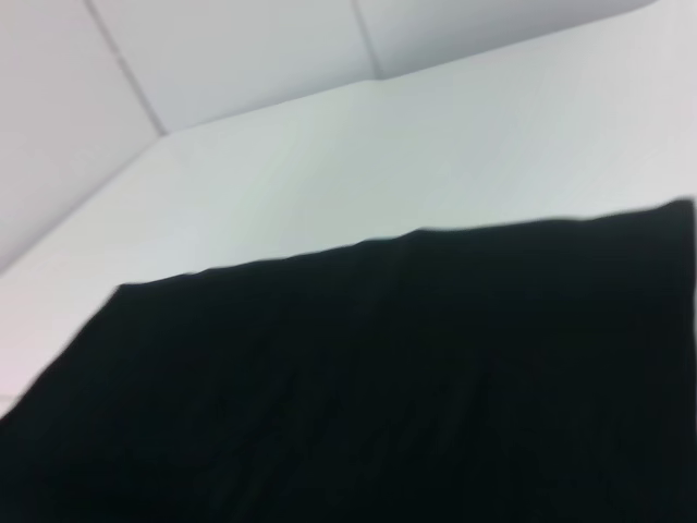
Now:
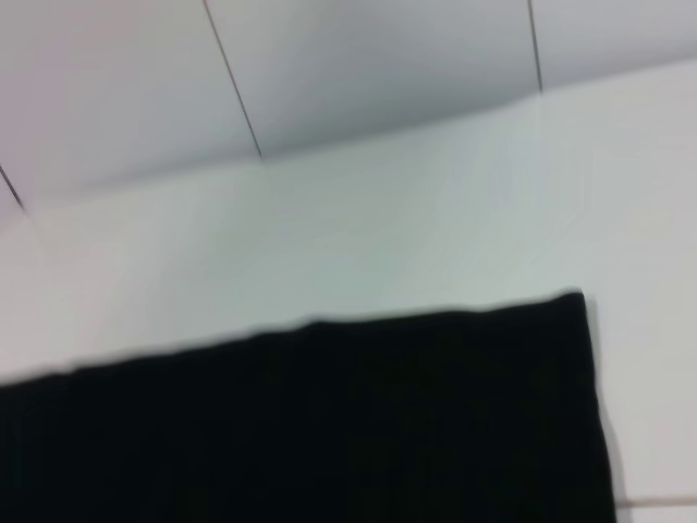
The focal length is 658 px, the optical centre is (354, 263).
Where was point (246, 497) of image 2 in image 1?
[350, 379]
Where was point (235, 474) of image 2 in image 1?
[341, 360]
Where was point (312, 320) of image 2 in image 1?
[416, 229]
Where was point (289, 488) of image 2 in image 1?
[387, 373]
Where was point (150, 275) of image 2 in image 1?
[273, 191]
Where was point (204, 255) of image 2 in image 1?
[321, 173]
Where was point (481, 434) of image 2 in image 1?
[572, 332]
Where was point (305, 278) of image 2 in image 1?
[413, 192]
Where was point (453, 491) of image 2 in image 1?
[538, 381]
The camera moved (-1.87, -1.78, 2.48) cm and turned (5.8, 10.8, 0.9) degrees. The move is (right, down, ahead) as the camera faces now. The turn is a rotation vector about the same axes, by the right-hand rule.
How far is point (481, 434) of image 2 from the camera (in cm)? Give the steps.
Match in image 1: (572, 332)
Lens distortion: small
Without the rotation = (572, 332) rotated by (-5.8, -10.8, -0.9) degrees = (445, 394)
Parallax in y = 394 - 434 = -40 px
Pixels from centre = 394 - 263 = 131 px
Depth = (focal length × move down - pixels from centre × move ahead) / parallax = (658 × (-1.78) - 131 × 2.48) / (-40) = (-1171.24 - 324.88) / (-40) = -1496.12 / (-40) = 37.4 cm
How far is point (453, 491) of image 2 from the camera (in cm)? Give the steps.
Match in image 1: (538, 381)
Lens distortion: small
Without the rotation = (538, 381) rotated by (-5.8, -10.8, -0.9) degrees = (414, 444)
Parallax in y = 444 - 491 = -47 px
Pixels from centre = 444 - 263 = 181 px
Depth = (focal length × move down - pixels from centre × move ahead) / parallax = (658 × (-1.78) - 181 × 2.48) / (-47) = (-1171.24 - 448.88) / (-47) = -1620.12 / (-47) = 34.5 cm
